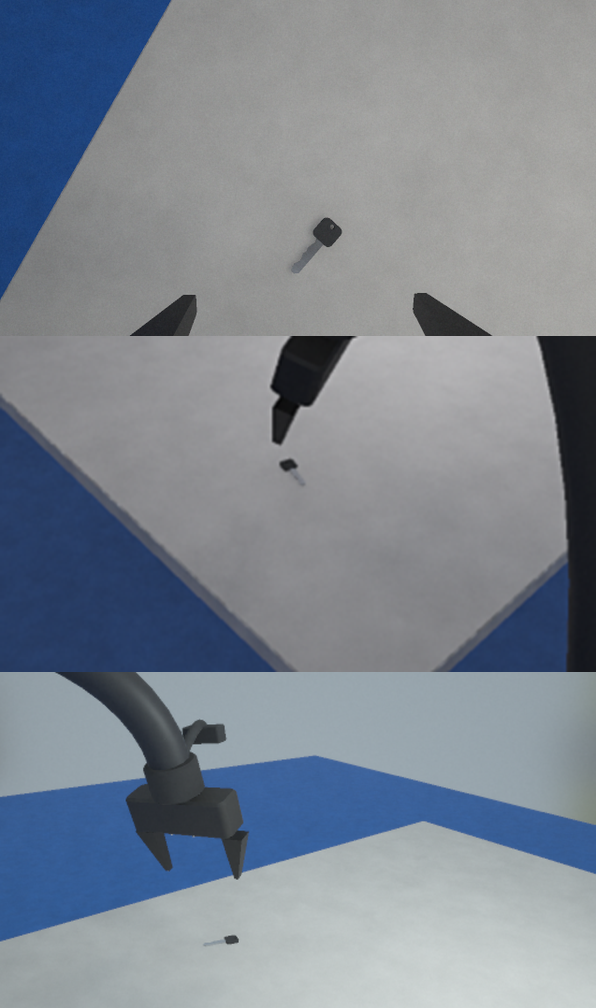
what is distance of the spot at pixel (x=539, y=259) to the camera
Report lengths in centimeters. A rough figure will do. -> Approximately 30 centimeters.
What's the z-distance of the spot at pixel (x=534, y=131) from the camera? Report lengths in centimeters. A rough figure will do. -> About 31 centimeters.
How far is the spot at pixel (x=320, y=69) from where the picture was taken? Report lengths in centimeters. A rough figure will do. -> 29 centimeters from the camera.
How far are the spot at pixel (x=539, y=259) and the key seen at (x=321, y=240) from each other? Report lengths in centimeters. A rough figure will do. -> It comes to 20 centimeters.
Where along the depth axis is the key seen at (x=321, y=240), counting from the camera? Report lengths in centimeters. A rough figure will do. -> It's roughly 28 centimeters from the lens.
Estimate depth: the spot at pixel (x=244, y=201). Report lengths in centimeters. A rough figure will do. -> About 27 centimeters from the camera.
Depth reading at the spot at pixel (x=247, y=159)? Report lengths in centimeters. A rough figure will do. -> Looks like 28 centimeters.
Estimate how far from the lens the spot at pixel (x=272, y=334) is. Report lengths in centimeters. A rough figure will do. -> Approximately 27 centimeters.
